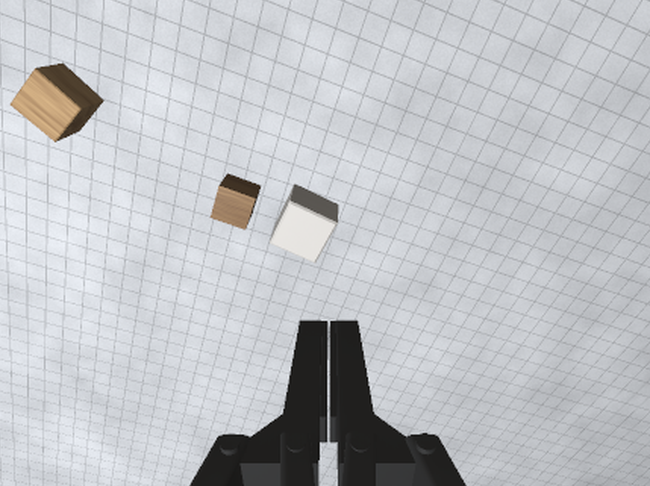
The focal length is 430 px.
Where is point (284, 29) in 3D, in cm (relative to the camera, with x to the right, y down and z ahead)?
(-1.9, -10.3, 21.2)

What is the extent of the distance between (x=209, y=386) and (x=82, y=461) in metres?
0.155

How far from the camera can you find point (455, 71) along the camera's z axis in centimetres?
21.8

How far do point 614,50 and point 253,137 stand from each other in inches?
7.31

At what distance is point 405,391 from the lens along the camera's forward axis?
321 millimetres

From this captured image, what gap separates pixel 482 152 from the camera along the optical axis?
236mm

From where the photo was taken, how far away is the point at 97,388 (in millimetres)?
329

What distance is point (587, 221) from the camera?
0.828 feet

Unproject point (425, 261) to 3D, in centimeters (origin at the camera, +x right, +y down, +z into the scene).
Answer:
(6.4, 1.2, 26.8)

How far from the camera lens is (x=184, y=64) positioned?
0.221 m

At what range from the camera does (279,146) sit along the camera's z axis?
0.781 ft

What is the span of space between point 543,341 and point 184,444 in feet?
0.973

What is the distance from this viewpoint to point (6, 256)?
0.277 metres

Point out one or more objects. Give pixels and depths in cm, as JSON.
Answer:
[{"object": "block", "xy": [305, 223], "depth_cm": 22.8}]
